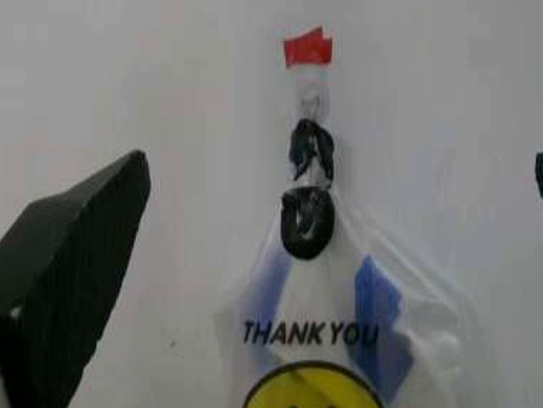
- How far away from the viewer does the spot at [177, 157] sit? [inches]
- 24.3 in
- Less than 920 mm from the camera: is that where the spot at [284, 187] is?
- Yes
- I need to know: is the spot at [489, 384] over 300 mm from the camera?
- Yes
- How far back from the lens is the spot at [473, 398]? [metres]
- 0.439 m
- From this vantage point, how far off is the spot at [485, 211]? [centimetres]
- 42.9 cm
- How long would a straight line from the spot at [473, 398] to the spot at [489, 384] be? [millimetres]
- 19 mm
